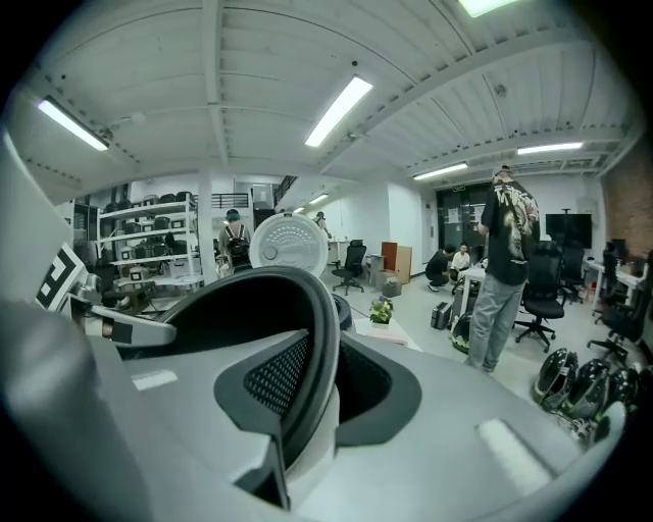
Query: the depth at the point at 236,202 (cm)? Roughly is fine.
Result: 666 cm.
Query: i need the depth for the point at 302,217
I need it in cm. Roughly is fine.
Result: 52 cm.
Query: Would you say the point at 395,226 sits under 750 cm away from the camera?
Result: Yes.
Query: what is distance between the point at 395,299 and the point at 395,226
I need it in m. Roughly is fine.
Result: 1.66 m.
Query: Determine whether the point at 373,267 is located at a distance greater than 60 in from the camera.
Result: Yes.
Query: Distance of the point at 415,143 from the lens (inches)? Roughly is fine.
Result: 87 in.
